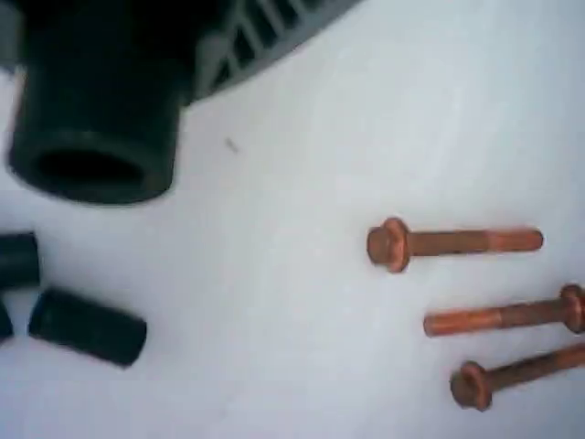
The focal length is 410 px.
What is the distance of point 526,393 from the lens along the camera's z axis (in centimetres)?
22.6

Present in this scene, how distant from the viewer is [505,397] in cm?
22.6

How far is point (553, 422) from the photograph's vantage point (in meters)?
0.220

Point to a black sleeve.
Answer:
(91, 119)

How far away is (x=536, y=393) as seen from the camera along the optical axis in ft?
0.739

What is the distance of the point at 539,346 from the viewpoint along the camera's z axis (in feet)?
0.755
